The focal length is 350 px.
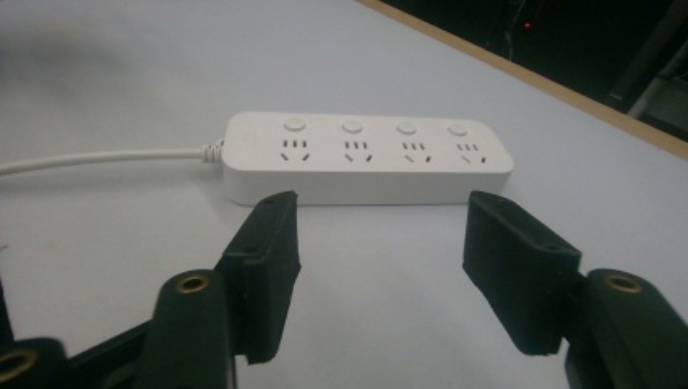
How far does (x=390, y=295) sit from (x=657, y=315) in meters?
0.15

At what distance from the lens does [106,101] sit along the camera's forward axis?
29.6cm

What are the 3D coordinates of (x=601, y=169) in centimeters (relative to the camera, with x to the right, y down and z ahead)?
(23.2, -2.3, 31.3)

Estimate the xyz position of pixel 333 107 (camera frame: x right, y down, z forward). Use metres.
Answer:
(-0.009, -0.082, 0.330)

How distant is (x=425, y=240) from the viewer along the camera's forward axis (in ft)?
0.75

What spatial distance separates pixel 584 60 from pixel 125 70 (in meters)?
1.62

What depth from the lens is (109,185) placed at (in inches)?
9.04

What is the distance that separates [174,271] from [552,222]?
0.25 m

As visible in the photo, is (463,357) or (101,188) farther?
(101,188)

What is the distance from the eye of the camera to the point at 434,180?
0.23 metres

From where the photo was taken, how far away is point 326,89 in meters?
0.35

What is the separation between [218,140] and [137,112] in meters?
0.08

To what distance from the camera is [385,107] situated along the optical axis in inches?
13.43

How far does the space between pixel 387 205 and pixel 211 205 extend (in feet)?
0.39

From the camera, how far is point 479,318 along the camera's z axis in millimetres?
194

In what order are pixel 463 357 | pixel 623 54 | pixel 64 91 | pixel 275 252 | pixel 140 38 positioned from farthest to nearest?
pixel 623 54
pixel 140 38
pixel 64 91
pixel 463 357
pixel 275 252

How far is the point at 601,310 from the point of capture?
0.198ft

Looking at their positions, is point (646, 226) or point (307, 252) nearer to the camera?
point (307, 252)

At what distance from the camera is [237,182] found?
216 mm

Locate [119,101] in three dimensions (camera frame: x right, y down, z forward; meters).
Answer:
(-0.190, -0.080, 0.298)

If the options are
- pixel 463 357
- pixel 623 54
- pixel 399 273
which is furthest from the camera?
pixel 623 54

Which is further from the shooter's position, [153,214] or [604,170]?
[604,170]

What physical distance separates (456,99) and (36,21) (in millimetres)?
465
